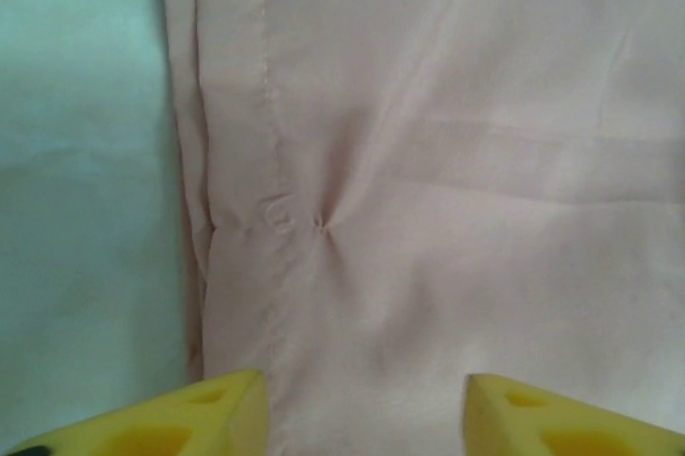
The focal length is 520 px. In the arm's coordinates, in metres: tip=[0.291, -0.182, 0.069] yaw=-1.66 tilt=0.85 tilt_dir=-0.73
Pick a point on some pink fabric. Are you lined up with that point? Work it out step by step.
Pink fabric: at (485, 118)
Spot straight below the gripper: (251, 368)
Error right in the picture: about 0.085 m
Error up in the picture: about 0.086 m
Picture right, in the arm's axes = (cos(yaw), sin(yaw)) = (cos(-1.66), sin(-1.66)) = (-0.089, -0.996)
Picture up, in the arm's axes = (-sin(yaw), cos(yaw)) = (0.996, -0.089)
Move = error right * picture right + error up * picture up = 0.085 * (-0.089, -0.996) + 0.086 * (0.996, -0.089) = (0.078, -0.092) m
Goal = tip + move = (0.291, -0.182) + (0.078, -0.092) = (0.369, -0.274) m
Distance to move = sqrt(0.078^2 + (-0.092)^2) = 0.121 m
Lined up (within 0.02 m)? 0.121 >= 0.02, so no
